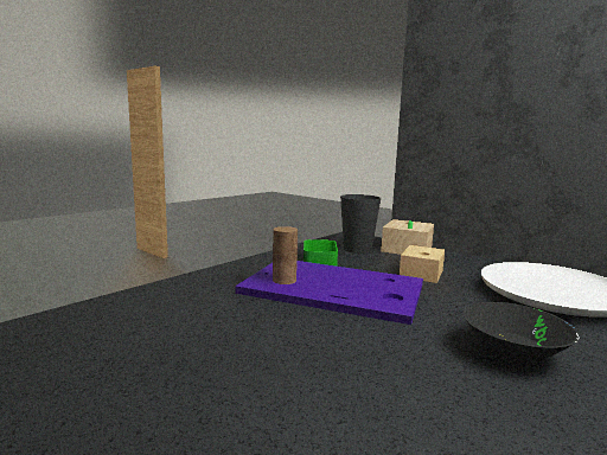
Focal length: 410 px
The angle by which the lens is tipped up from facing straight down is 78°.
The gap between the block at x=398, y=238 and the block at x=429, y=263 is 57 millimetres.
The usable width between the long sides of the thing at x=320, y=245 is 47 millimetres.
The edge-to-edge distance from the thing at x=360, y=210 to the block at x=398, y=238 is 11 millimetres.
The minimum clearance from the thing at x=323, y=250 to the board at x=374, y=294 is 8 millimetres.
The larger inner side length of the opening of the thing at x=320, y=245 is 67 millimetres.
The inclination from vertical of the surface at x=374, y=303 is 88°.
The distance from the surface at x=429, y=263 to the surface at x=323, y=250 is 182 millimetres.
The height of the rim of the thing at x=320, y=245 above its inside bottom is 22 millimetres.
